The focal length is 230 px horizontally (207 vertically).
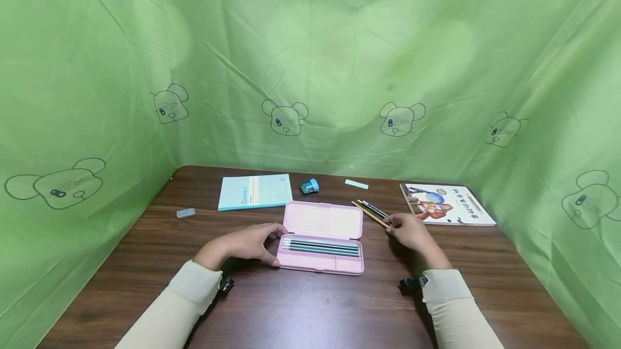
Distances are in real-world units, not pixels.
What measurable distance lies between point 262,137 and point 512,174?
2.317ft

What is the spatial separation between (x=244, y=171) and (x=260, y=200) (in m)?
0.17

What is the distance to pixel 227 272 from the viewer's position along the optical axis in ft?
1.62

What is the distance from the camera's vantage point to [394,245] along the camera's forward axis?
1.892 ft

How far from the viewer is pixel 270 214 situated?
62.7cm

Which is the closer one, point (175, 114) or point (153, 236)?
point (153, 236)

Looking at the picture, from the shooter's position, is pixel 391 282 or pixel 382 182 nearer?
pixel 391 282

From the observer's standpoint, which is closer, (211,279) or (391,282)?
(211,279)

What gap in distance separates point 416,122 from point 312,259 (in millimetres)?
489

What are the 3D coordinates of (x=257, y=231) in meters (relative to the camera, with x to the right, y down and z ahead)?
(-0.114, 0.134, 0.473)

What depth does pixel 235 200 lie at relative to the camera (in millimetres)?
650

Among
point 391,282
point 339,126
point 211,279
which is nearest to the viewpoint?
point 211,279

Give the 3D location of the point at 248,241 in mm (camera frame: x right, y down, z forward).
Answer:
(-127, 150, 449)

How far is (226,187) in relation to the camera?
0.69 meters

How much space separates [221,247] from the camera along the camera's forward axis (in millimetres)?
419

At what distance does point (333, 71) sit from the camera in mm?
521

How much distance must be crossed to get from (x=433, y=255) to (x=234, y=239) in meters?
0.40

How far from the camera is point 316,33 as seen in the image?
469 mm

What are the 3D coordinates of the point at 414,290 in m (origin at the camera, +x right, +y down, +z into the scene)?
(0.207, 0.263, 0.456)

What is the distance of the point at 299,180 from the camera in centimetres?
74.3

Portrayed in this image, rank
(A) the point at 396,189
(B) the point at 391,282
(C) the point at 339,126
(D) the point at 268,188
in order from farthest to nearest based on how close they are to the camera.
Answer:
(A) the point at 396,189
(D) the point at 268,188
(C) the point at 339,126
(B) the point at 391,282

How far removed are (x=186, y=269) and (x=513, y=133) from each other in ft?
2.91

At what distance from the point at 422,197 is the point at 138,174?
0.78 metres
